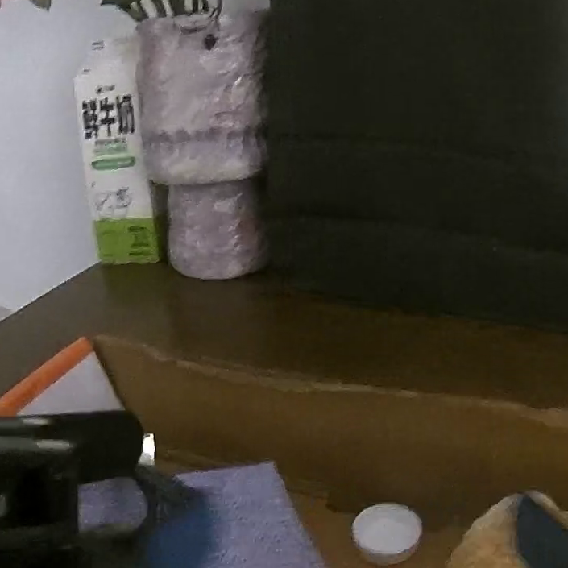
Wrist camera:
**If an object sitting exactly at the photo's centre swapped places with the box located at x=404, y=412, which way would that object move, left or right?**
Right

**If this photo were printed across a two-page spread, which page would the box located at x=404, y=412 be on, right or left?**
Right

